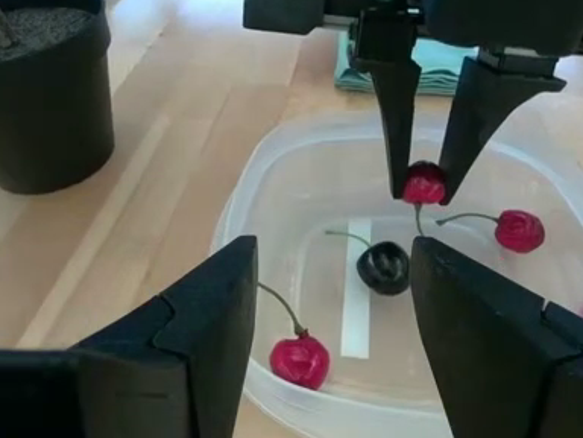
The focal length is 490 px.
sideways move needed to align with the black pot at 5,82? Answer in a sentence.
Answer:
Centering the tool tip on the black pot at 5,82 calls for a sideways translation of 0.151 m to the left.
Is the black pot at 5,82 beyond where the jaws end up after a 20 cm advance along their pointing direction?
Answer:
no
